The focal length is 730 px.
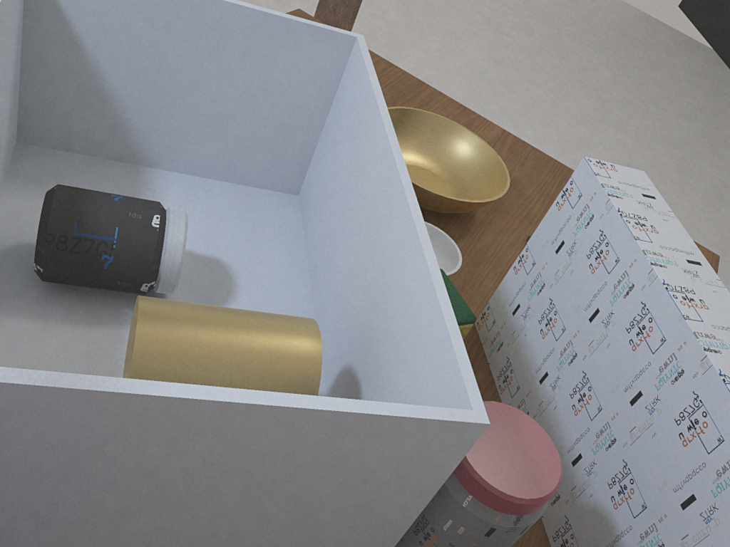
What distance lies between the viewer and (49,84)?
0.58 metres

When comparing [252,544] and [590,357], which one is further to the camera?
[590,357]

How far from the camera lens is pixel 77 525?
335 millimetres

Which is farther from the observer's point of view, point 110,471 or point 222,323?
point 222,323

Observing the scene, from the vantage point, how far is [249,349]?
1.333 ft

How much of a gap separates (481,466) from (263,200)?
0.38 meters

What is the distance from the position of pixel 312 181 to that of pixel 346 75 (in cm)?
10.1

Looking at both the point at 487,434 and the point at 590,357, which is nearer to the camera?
the point at 487,434

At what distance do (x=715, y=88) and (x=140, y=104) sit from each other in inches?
150.82

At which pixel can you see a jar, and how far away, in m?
(110,241), 0.482 m

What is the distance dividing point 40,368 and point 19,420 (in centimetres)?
20.0

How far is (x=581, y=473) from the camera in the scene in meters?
0.48

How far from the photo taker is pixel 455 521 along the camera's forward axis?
377 millimetres

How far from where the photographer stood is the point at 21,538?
335 mm

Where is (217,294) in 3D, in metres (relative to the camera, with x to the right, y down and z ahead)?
(-0.114, 0.016, 0.562)

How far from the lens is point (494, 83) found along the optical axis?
2770mm

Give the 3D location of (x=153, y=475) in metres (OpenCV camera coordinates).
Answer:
(-0.092, 0.088, 0.315)

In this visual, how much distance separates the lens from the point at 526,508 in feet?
1.20
